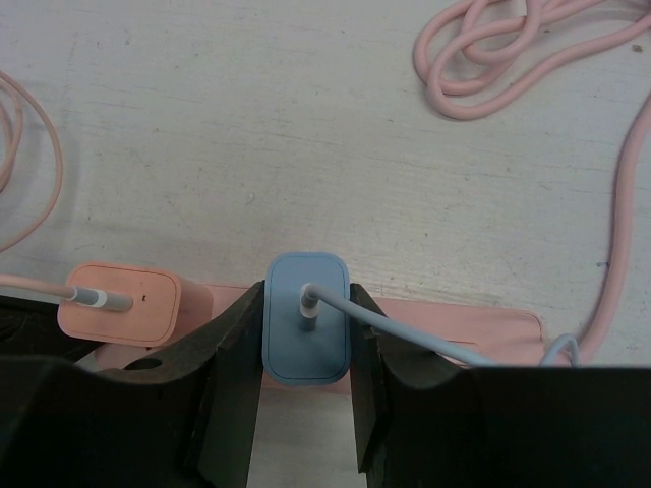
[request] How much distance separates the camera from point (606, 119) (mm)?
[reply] 231 mm
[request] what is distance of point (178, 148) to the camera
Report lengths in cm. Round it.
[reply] 22 cm
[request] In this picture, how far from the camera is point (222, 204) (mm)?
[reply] 218 mm
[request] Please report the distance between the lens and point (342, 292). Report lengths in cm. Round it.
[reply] 13 cm
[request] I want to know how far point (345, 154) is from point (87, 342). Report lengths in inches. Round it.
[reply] 6 in
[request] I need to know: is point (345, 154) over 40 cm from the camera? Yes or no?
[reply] No
